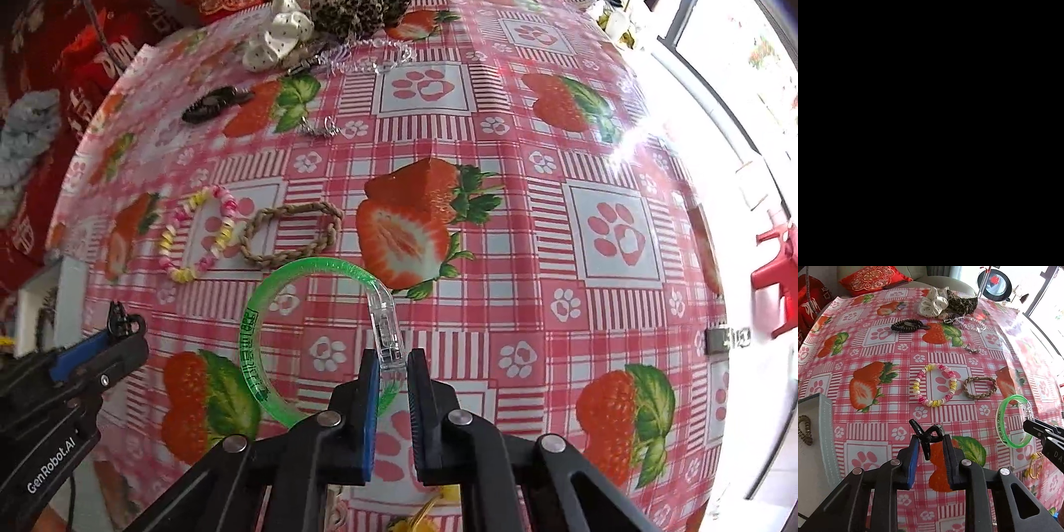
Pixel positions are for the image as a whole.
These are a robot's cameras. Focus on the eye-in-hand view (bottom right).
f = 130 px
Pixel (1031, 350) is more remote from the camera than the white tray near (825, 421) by 13.9 cm.
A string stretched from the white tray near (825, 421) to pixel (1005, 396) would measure 29.5 cm.
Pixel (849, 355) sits 20.1 cm from the camera.
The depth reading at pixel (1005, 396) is 19.9 cm.
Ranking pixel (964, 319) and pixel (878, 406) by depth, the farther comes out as pixel (964, 319).
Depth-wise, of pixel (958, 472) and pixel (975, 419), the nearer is pixel (958, 472).
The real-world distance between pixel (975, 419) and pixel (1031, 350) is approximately 31.3 cm.
